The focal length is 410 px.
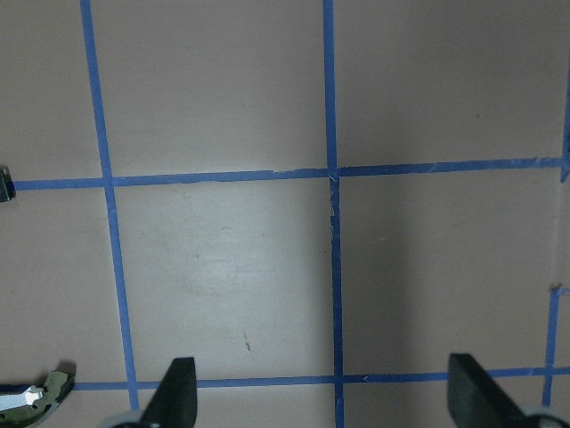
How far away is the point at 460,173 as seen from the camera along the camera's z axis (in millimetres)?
432

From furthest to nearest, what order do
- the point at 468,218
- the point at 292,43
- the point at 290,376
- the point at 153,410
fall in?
the point at 290,376
the point at 468,218
the point at 292,43
the point at 153,410

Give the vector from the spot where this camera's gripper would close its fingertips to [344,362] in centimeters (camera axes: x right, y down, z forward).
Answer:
(5.3, 11.1, 31.5)

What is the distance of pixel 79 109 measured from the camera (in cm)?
42.8

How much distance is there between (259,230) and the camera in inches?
17.67

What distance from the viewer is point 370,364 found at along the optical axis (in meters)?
0.475

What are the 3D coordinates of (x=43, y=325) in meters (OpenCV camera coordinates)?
(-0.280, 0.125, 0.473)

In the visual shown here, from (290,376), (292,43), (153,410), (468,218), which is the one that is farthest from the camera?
(290,376)

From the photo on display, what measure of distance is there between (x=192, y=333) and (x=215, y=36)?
1.053 feet

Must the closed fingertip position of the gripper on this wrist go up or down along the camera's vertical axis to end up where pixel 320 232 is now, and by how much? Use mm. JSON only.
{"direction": "up", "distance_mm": 39}

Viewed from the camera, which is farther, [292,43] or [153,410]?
[292,43]

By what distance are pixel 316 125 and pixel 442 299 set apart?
0.773 ft

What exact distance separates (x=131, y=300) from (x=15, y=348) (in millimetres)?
153

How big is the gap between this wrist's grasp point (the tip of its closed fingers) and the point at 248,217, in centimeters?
29.7

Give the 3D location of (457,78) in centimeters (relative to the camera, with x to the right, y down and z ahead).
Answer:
(17.1, -13.8, 41.6)

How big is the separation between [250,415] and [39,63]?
0.450m

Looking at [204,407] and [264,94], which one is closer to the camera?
[264,94]

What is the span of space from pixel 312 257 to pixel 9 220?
0.334 metres

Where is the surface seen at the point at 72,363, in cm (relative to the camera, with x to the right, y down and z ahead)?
(-25.1, 17.2, 48.1)

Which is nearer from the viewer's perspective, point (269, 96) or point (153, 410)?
point (153, 410)

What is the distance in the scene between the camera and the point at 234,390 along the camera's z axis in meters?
0.484

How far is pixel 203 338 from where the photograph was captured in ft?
1.552

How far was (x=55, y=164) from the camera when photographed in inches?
17.29

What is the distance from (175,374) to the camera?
0.130 meters

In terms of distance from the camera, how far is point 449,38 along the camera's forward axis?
1.341 feet

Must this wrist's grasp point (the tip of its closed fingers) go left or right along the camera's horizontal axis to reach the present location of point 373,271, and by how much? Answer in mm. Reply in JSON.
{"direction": "right", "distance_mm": 82}

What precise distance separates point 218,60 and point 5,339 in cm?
40.0
